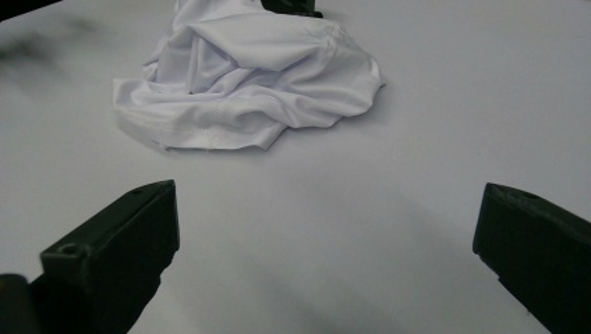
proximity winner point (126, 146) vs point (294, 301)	Point (294, 301).
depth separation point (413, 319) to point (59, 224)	5.7 centimetres.
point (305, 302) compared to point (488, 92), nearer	Point (305, 302).
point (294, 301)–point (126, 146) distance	17.3 centimetres.
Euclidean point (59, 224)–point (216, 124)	11.6 centimetres.
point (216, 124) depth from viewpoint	20.6 centimetres.
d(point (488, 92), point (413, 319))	17.3 centimetres.
